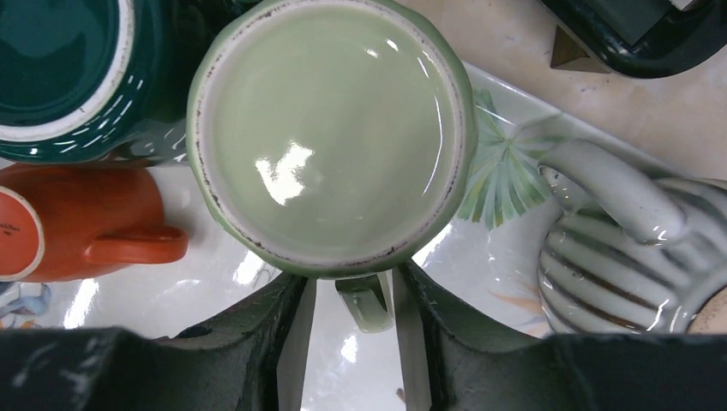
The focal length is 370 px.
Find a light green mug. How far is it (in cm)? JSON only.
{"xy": [330, 138], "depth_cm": 9.6}
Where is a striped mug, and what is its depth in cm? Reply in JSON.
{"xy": [617, 248], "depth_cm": 13.3}
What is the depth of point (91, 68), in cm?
9.7
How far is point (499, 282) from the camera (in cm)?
19.6
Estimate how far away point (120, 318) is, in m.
0.20
